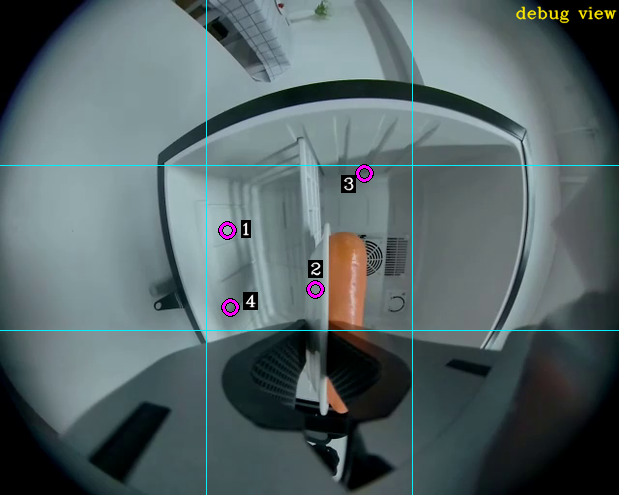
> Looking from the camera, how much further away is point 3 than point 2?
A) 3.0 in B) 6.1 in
B)
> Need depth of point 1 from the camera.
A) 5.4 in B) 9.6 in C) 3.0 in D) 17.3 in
B)
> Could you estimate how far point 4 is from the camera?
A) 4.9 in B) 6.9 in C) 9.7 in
C)
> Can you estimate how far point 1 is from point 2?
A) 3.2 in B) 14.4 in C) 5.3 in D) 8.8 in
D)
